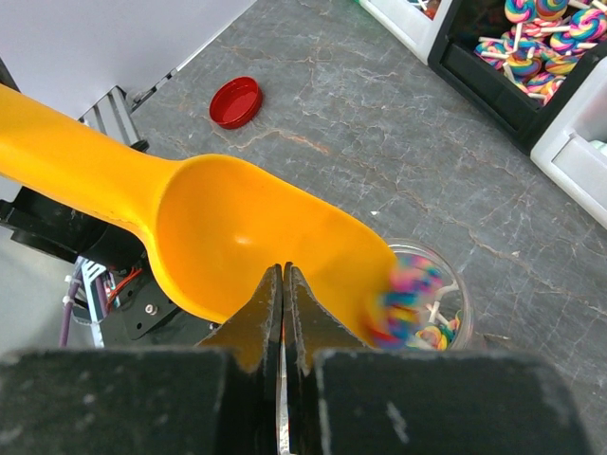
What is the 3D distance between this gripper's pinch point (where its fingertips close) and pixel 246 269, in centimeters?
1.5

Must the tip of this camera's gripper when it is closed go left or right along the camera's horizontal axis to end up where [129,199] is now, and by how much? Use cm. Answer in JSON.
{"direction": "left", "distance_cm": 4.7}

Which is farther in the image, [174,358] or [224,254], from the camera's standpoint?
[224,254]

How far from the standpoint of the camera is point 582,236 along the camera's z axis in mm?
263

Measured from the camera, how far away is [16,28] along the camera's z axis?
0.505 m

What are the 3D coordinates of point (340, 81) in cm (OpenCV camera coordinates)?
(3.7, -14.6, 41.2)

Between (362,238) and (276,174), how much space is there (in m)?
0.235

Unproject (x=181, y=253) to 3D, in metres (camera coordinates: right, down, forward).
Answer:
(-0.041, 0.009, 0.136)

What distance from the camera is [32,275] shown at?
50.9 centimetres

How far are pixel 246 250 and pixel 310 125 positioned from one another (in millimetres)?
274

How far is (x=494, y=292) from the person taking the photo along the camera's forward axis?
272 millimetres

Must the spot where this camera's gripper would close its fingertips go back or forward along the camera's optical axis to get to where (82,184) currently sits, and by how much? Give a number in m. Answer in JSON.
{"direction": "back", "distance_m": 0.031}

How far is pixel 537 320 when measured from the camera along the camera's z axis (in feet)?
0.835

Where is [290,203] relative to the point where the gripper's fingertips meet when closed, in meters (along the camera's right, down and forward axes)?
(0.002, -0.027, 0.013)

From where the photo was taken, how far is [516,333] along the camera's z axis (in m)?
0.256

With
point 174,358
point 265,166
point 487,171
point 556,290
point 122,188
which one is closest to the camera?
point 174,358

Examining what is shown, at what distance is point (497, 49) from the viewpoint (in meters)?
0.319

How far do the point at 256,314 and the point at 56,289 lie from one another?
0.476 m

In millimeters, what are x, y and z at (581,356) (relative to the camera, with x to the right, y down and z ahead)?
(159, 74, 238)

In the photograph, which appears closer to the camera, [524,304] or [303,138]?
[524,304]

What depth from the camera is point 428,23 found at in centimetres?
33.3

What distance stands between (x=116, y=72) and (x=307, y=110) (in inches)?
14.09

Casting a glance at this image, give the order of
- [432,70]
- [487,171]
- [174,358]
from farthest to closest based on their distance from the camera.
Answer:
[432,70] > [487,171] > [174,358]

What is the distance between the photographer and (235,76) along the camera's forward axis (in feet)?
1.617

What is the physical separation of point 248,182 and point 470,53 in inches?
9.21

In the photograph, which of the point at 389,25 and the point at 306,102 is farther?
the point at 306,102

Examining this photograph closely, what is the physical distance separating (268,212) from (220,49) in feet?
1.458
